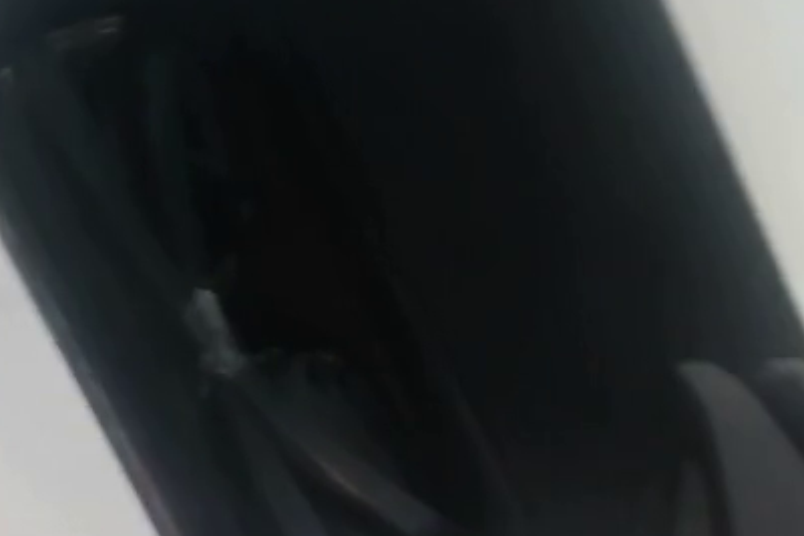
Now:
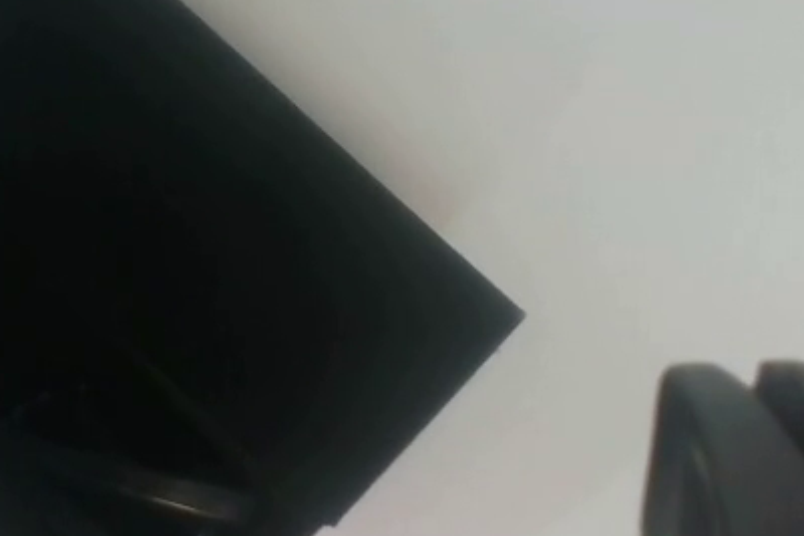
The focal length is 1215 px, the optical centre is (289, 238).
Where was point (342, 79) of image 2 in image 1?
[711, 86]
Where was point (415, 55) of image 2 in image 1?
[793, 88]
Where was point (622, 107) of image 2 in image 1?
out of view
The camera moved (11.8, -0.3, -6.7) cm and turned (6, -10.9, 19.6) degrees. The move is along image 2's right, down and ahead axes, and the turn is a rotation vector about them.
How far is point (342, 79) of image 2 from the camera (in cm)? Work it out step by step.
Same point in image 1: (711, 86)
Lens distortion: small
Corrected for the turn = (711, 86) rotated by (-6, 10.9, -19.6) degrees = (917, 22)
Shift in x = 917 − 342 = 575 px
Pixels from centre = 917 − 289 = 628 px
Depth = (focal length × move right − pixels from centre × move ahead) ÷ shift = (1215 × 11.8 − 628 × (-6.7)) ÷ 575 = (14337 − (-4207.6)) ÷ 575 = 18544.6 ÷ 575 = 32.3 cm
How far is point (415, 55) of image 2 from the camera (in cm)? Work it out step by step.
Same point in image 1: (793, 88)
Lens distortion: small
Corrected for the turn = (793, 88) rotated by (-6, 10.9, -19.6) degrees = (1008, -9)
Shift in x = 1008 − 415 = 593 px
Pixels from centre = 1008 − 289 = 719 px
Depth = (focal length × move right − pixels from centre × move ahead) ÷ shift = (1215 × 11.8 − 719 × (-6.7)) ÷ 593 = (14337 − (-4817.3)) ÷ 593 = 19154.3 ÷ 593 = 32.3 cm
